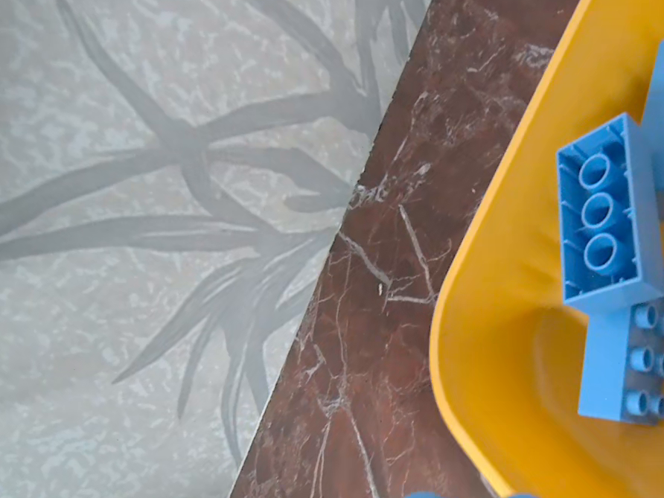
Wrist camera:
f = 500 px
- distance camera to pixel 351,210: 464 millimeters
- viewer distance to pixel 178,0: 466 millimeters
- direct distance pixel 455,88–pixel 159,327: 353 millimeters
- pixel 572,267 camera distance: 176 millimeters
